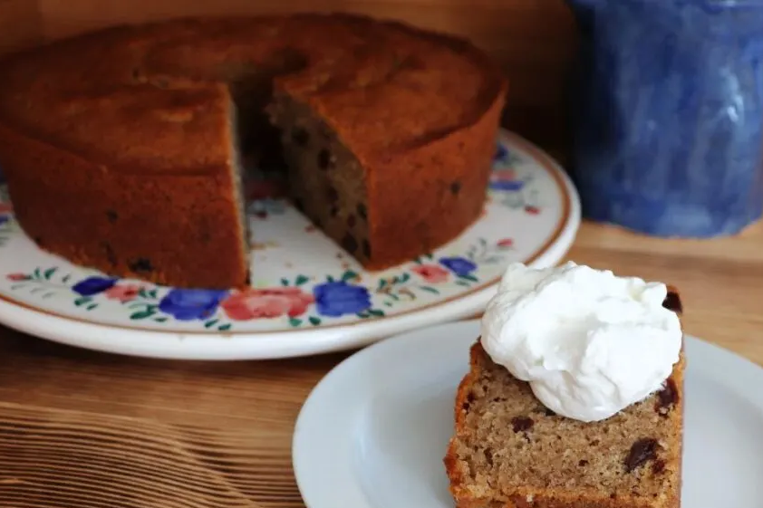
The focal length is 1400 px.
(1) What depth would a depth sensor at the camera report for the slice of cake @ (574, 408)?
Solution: Depth: 46.3 cm.
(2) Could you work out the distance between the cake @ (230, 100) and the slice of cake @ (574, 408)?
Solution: My estimate is 25.9 cm.
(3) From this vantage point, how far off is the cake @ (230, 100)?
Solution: Approximately 64.0 cm.
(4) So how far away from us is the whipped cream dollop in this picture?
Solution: The depth is 45.9 cm.
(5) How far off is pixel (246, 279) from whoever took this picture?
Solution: Approximately 60.0 cm.
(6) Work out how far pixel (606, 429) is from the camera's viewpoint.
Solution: Approximately 46.8 cm.
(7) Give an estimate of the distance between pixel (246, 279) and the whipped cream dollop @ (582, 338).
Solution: Estimated: 19.1 cm.
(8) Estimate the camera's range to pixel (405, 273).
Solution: 60.7 cm.
